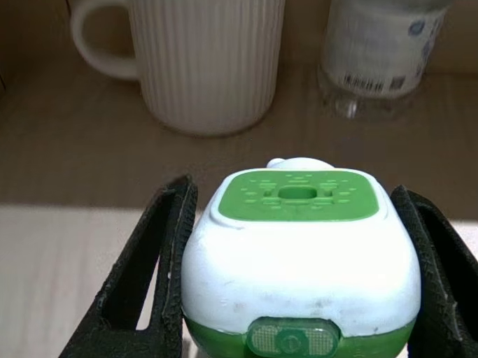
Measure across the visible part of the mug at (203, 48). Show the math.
Actual size ≈ 12.6 cm
Opposite edges: (77, 48), (279, 48)
Apparent size = 279 - 77 = 202 px
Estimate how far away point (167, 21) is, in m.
0.24
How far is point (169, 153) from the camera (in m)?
0.29
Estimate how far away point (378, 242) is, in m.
0.08
